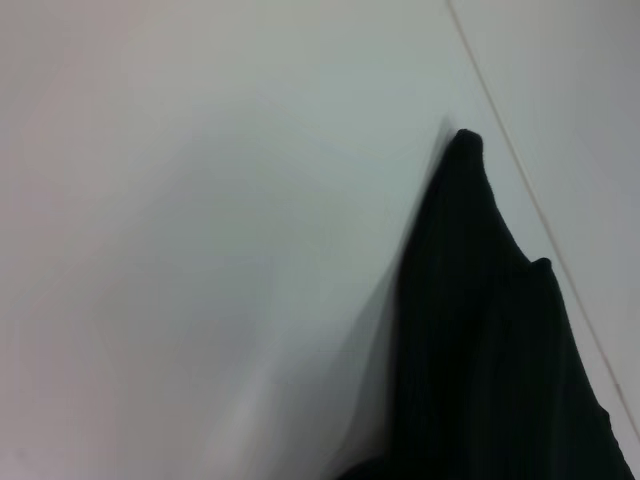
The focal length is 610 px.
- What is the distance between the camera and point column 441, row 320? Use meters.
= 0.244
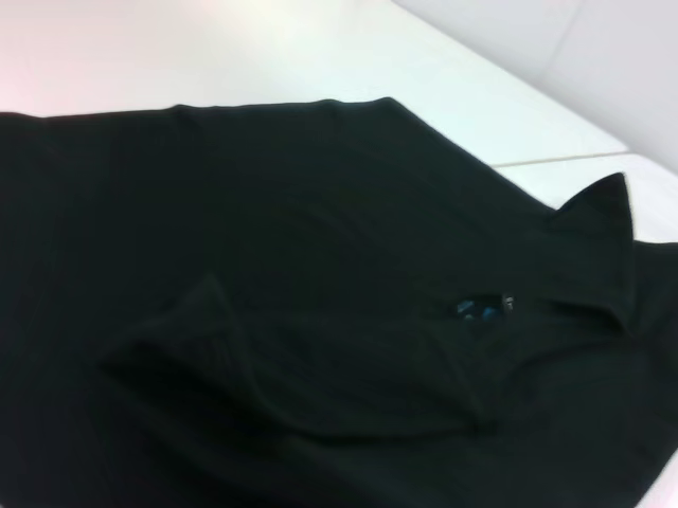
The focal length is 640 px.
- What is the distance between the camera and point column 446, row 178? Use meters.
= 0.554
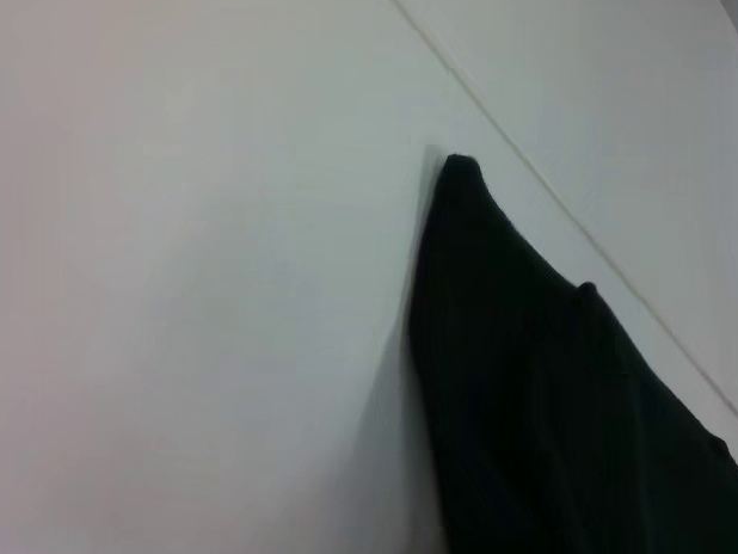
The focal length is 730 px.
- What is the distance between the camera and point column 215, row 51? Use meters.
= 0.205
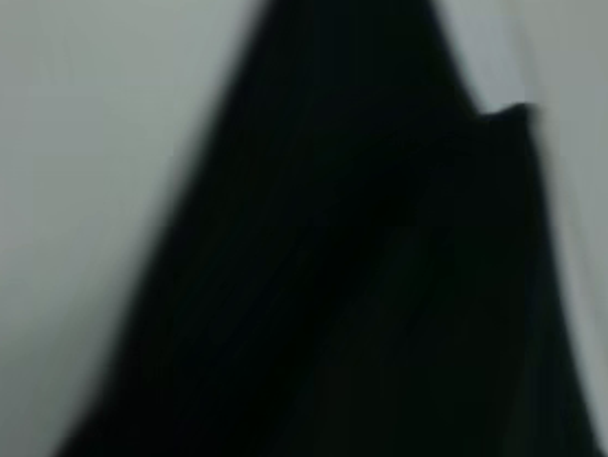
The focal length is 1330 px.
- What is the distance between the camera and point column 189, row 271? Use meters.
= 0.228
